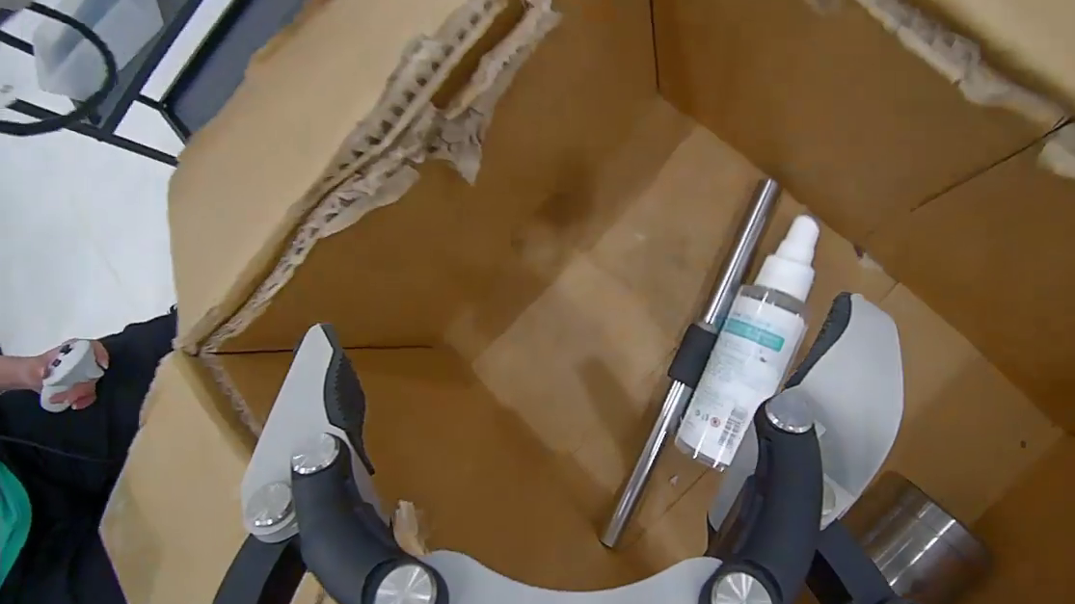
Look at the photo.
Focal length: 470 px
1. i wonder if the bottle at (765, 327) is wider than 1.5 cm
yes
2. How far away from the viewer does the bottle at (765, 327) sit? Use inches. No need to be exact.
The bottle at (765, 327) sits about 8 in away.
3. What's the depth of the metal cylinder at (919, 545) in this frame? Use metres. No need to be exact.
Looks like 0.20 m.
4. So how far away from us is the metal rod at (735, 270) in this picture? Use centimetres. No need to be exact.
Maybe 27 cm.
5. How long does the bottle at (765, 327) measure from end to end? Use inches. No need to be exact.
5 in, roughly.
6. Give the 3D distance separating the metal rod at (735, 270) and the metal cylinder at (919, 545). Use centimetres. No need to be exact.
Best guess: 16 cm.
